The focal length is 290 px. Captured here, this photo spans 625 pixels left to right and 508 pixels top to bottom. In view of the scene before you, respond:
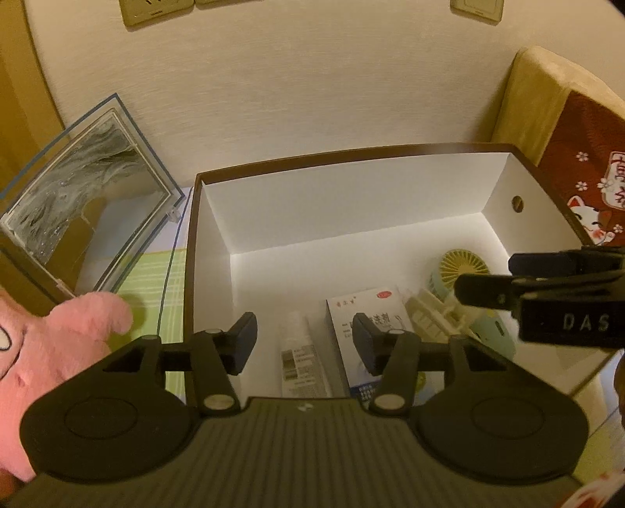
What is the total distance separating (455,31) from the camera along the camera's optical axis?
25.9 centimetres

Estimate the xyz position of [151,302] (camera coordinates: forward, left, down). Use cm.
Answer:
(29.0, 17.2, 6.0)

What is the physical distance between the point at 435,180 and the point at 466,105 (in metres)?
0.184

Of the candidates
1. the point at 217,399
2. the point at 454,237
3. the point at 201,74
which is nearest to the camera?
the point at 217,399

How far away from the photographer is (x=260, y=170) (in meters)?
0.242

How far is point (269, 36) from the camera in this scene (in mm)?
261

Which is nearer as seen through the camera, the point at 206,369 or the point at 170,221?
the point at 206,369

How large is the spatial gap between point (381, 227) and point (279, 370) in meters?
0.197

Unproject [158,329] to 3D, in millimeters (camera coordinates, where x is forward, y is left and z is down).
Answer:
(271, 154, 85)

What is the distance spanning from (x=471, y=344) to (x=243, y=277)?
25.6 centimetres

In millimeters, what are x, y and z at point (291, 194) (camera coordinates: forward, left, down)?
(268, 13, -50)

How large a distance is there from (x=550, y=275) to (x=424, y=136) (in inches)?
12.07

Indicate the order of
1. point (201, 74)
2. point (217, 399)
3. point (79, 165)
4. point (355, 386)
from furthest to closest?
point (201, 74) → point (79, 165) → point (355, 386) → point (217, 399)

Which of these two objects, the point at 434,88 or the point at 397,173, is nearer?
the point at 397,173

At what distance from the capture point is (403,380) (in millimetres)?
68

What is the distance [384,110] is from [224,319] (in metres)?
0.326

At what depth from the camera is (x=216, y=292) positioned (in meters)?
0.232

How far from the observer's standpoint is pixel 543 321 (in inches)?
3.47

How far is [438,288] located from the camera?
0.859ft

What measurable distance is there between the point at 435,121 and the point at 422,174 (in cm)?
16.5

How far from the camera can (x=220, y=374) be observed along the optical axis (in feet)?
0.238

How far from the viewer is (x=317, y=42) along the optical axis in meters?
0.273

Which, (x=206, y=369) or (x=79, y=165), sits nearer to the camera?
(x=206, y=369)
